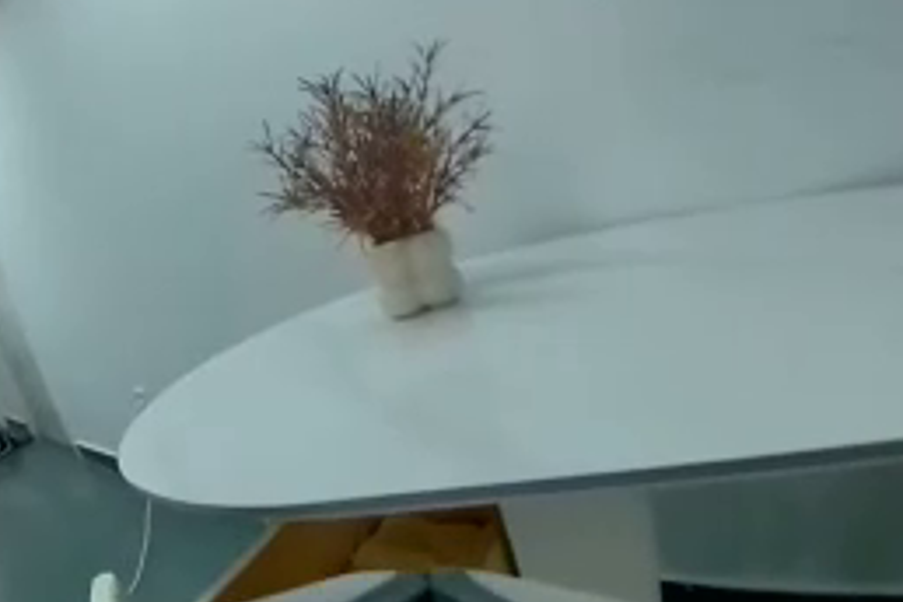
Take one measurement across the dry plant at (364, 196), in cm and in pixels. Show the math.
Actual size: about 20.4 cm
Edge pixels: (299, 216), (484, 160)
Size in pixels = sqrt((484 - 299)^2 + (216 - 160)^2) = 193 px
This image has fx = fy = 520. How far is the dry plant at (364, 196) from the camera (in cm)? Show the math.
Distance from the camera = focal length * actual size / size in pixels = 520 * 20.4 / 193 = 55.0 cm
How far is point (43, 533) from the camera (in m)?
1.902
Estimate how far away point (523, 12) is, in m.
0.687
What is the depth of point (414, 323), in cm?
52.8
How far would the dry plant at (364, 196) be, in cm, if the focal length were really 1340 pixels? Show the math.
Distance from the camera = focal length * actual size / size in pixels = 1340 * 20.4 / 193 = 141.6 cm
